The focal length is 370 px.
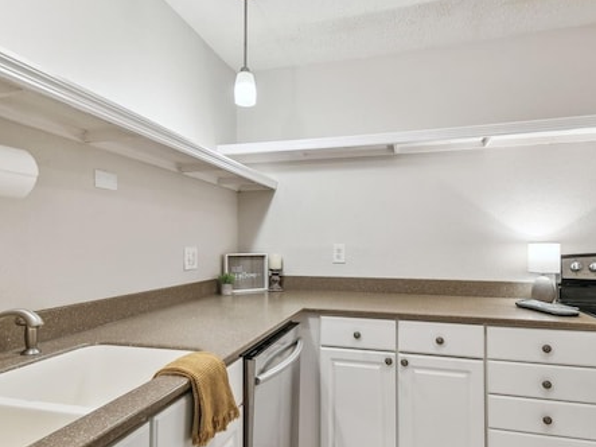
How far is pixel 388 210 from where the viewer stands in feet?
7.66

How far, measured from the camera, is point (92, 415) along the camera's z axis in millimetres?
660

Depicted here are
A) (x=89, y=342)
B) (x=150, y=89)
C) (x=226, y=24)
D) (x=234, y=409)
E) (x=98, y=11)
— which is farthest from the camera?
(x=226, y=24)

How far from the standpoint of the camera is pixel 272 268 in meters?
2.47

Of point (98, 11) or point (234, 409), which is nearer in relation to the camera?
point (234, 409)

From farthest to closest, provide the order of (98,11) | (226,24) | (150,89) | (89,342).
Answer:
(226,24) → (150,89) → (98,11) → (89,342)

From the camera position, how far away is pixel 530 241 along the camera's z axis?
6.88ft

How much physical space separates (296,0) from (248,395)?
1803mm

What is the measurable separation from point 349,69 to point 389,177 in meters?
0.77

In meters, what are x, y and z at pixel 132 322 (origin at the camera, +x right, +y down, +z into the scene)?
(-0.67, 0.40, 1.46)

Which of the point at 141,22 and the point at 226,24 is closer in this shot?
the point at 141,22

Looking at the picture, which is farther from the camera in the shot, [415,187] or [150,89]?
[415,187]

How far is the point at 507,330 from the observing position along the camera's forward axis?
61.6 inches

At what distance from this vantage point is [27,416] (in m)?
0.78

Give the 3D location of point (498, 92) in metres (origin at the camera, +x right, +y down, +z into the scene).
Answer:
(1.19, -0.77, 2.20)

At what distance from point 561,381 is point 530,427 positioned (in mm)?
237

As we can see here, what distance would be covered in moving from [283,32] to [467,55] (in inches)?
44.0

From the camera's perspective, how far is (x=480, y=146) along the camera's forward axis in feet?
6.98

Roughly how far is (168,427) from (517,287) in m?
2.03

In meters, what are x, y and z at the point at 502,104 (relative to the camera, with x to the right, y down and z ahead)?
(1.21, -0.70, 2.19)

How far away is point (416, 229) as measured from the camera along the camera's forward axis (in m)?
2.28

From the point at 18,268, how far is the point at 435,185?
2089 mm

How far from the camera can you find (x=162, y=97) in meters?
1.84
